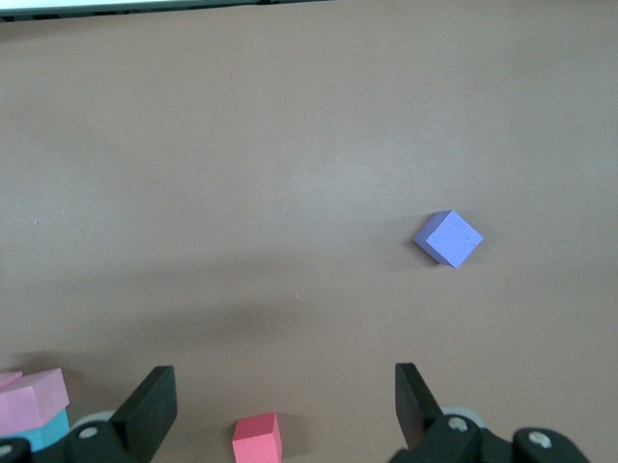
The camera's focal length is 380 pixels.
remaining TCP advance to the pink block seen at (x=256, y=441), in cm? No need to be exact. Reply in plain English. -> Depth-wise, along the approach, the pink block seen at (x=256, y=441) lies in front of the fingers by 34 cm.
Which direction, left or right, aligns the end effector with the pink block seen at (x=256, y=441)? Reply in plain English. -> The pink block seen at (x=256, y=441) lies to the gripper's left.
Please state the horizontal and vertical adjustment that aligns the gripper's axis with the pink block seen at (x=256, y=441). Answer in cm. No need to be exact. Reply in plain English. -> To line the gripper up with the pink block seen at (x=256, y=441) in its own frame, it should move 6 cm left and 28 cm down.
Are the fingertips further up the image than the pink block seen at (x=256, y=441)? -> Yes.
